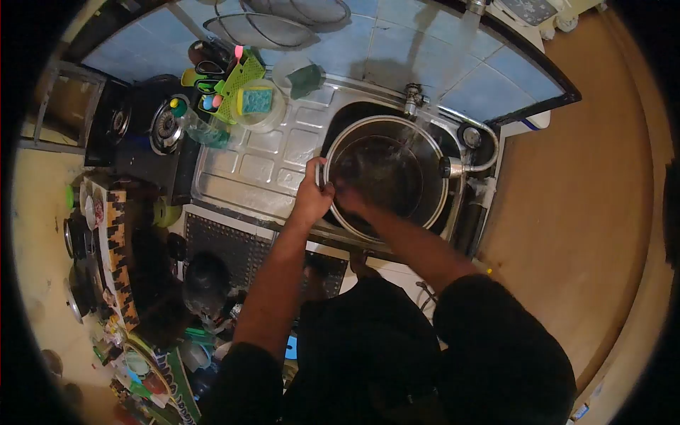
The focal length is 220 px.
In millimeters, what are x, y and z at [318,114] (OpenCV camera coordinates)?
(-75, -257, 524)

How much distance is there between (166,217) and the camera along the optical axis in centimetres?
108.5

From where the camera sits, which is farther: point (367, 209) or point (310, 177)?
point (367, 209)

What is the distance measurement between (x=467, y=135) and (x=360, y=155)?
1.081 ft

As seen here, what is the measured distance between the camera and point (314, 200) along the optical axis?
41.2 centimetres

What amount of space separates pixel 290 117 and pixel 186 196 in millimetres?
365

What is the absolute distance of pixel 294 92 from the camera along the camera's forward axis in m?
0.434

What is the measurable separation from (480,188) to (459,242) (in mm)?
152

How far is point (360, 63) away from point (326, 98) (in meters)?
0.138

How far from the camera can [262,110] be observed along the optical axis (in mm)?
488

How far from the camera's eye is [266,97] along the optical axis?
0.468m

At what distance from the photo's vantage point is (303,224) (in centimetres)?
39.8

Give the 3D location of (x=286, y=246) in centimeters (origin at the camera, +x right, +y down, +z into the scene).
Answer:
(-10.6, 5.6, 36.5)

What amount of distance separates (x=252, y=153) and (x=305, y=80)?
23.2 centimetres

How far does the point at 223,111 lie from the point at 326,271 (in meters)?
1.045

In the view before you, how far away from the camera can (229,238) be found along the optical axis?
1.250 m

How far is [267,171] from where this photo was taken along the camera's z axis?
0.531 m

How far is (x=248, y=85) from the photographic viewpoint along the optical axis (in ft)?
1.407

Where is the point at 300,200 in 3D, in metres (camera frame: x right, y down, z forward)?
(-0.090, -0.027, 0.420)
